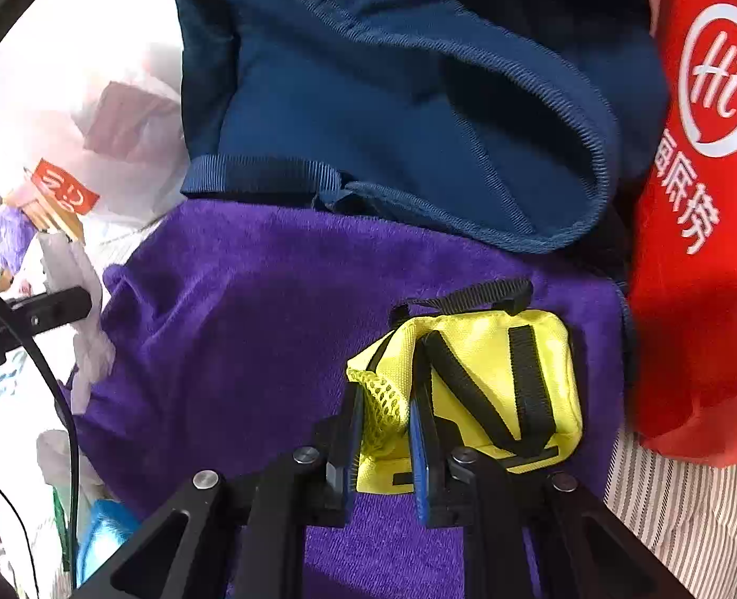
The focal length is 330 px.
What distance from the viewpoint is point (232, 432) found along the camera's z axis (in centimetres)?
16.3

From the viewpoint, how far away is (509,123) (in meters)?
0.142

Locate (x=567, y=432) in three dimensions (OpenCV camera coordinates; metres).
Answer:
(0.081, 0.054, 0.108)

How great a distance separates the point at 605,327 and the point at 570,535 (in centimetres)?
12.1

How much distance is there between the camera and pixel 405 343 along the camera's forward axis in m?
0.125

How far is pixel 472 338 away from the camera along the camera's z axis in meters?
0.132

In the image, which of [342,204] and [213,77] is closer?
[342,204]

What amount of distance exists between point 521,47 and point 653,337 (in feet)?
0.482

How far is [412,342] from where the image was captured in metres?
0.126

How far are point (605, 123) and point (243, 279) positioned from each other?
228 mm

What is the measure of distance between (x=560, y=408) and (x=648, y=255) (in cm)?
10.7

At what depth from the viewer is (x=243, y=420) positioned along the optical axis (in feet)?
0.544

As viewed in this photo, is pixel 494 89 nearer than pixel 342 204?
Yes

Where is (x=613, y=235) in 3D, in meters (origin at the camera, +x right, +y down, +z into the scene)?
(0.131, -0.036, 0.136)

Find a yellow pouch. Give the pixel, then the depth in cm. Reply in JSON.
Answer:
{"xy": [490, 368], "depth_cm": 12.7}

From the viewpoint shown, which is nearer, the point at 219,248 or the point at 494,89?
the point at 494,89

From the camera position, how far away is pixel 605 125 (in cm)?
8.1

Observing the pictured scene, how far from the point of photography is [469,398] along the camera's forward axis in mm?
124
